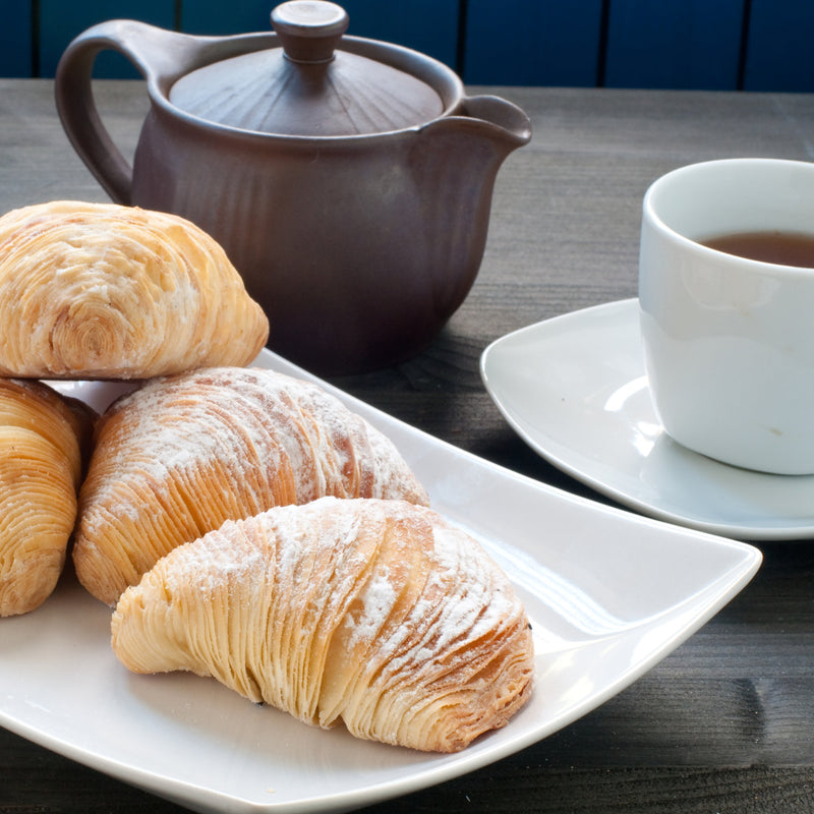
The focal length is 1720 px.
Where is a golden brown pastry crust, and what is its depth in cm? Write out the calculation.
Pixel: (341, 620)
Endpoints: (127, 589), (530, 650)
Span in the image = sqrt((530 - 127)^2 + (650 - 589)^2) = 408 px
True span: about 10.2 cm
Distance from the camera = focal length * true span / span in the image = 1720 * 10.2 / 408 = 43.0 cm
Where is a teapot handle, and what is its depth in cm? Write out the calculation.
Pixel: (152, 66)
Endpoints: (68, 137), (249, 34)
Span in the image = sqrt((249 - 68)^2 + (137 - 34)^2) = 208 px
True span: about 7.3 cm
Distance from the camera = focal length * true span / span in the image = 1720 * 7.3 / 208 = 60.4 cm
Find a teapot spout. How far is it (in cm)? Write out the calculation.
Pixel: (500, 119)
Endpoints: (464, 98), (530, 138)
Span in the image = sqrt((530 - 464)^2 + (138 - 98)^2) = 77 px
True span: about 2.6 cm
Distance from the camera = focal length * true span / span in the image = 1720 * 2.6 / 77 = 58.1 cm
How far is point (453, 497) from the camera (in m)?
0.510
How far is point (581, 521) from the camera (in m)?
0.489
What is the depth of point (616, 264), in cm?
68.5
